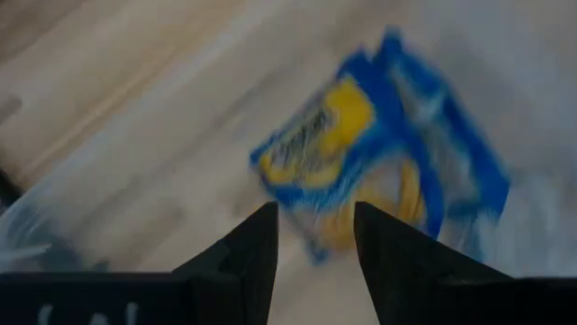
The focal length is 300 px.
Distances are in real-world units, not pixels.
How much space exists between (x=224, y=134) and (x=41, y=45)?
196 millimetres

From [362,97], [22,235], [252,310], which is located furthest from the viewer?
[22,235]

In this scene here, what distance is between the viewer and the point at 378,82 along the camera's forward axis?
0.591ft

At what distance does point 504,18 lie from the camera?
0.30 meters

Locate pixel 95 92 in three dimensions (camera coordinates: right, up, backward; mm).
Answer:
(-186, 67, -291)

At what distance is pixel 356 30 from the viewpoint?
295 millimetres

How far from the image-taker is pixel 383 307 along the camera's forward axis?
0.269ft

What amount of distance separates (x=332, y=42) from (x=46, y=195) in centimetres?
31.1

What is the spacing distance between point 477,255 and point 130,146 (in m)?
0.34

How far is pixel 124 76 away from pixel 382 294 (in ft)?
1.00

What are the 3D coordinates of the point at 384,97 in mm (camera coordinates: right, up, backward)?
(58, 39, -182)

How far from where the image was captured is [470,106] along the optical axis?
0.958 ft

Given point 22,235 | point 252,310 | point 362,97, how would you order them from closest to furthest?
point 252,310
point 362,97
point 22,235

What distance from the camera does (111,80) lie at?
0.956ft

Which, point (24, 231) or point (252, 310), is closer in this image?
point (252, 310)

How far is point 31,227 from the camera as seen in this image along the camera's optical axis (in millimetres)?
282

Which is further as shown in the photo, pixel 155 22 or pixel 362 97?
pixel 155 22

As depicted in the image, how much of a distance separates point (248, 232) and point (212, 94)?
9.30 inches

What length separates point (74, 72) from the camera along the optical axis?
0.956 ft

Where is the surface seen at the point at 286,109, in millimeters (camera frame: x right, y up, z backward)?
(-2, 51, -291)

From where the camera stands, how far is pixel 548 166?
0.29 meters

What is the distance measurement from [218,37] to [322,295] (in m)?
0.27

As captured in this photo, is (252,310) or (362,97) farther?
(362,97)
